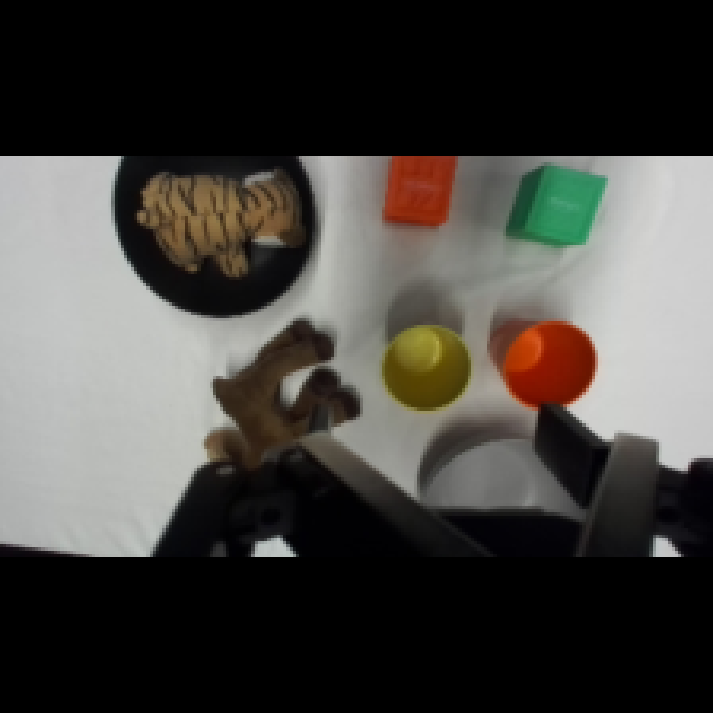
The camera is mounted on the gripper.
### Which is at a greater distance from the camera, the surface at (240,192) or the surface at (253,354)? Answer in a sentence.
I'd go with the surface at (253,354).

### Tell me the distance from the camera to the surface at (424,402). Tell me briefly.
Roughly 35.9 cm.

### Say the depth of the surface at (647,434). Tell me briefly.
Somewhere near 41.9 cm.

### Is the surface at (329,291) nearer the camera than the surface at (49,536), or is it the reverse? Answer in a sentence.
It looks like the surface at (329,291) is nearer.

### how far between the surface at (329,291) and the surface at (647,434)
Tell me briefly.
Approximately 37.8 cm.

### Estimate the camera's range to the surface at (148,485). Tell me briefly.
45.0 cm from the camera.

